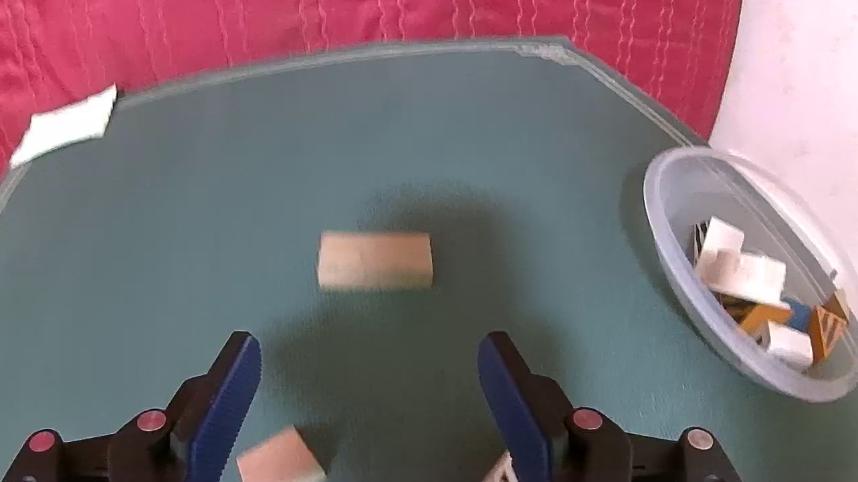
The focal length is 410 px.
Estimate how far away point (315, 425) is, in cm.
16.5
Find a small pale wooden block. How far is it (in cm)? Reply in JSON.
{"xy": [279, 468], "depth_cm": 14.0}
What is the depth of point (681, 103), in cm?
63.7
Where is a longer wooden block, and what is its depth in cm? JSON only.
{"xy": [376, 261], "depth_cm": 21.5}
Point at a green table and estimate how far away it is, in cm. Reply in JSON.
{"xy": [209, 187], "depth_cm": 29.5}
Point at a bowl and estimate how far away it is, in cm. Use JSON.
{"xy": [671, 187], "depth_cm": 23.8}
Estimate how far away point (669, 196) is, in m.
0.23
